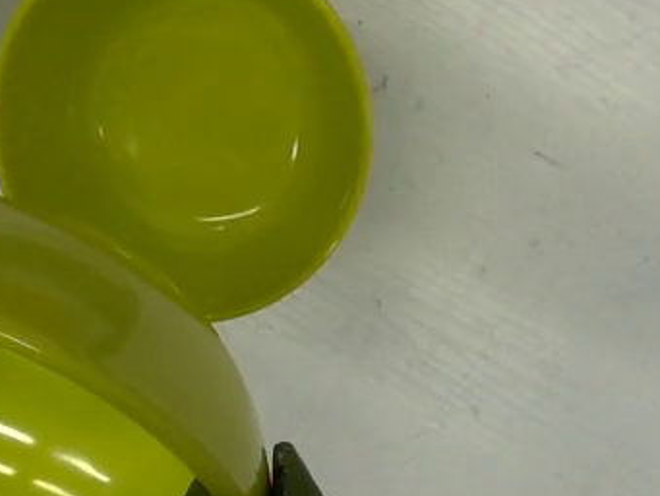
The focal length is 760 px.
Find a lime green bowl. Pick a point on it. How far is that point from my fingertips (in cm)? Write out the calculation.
Where the fingertips would meet: at (258, 437), depth: about 14.9 cm
Lime green bowl: at (182, 99), depth: about 24.8 cm
Ahead = object depth - fingertip depth = 24.8 - 14.9 = 9.9 cm
Right of the fingertips: about -2.5 cm
Down from the fingertips: about -9.8 cm
Straight-line distance = sqrt(ahead^2 + right^2 + down^2) = sqrt(9.9^2 + (-2.5)^2 + (-9.8)^2) = 14.2 cm
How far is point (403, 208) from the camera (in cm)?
27.2
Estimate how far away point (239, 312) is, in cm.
24.1
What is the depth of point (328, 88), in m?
0.230
